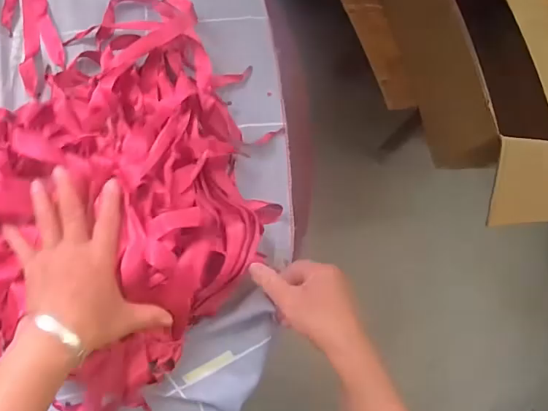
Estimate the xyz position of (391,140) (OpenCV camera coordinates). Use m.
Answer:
(0.415, -0.233, 1.527)

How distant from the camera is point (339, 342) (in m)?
0.386

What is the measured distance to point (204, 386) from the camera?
16.82 inches

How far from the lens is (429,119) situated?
1002 mm

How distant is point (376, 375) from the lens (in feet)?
1.241

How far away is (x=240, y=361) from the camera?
0.444 meters

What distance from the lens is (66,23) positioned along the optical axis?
49.5cm

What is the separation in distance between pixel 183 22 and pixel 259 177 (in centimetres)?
20.7

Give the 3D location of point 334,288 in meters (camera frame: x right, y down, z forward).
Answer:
(0.060, 0.077, 0.425)

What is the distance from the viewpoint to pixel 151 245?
0.374 m

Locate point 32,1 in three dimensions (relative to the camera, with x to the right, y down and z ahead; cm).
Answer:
(-29.3, -28.8, 49.0)

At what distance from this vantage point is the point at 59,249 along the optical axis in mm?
347

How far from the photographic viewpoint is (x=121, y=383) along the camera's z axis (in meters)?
0.373
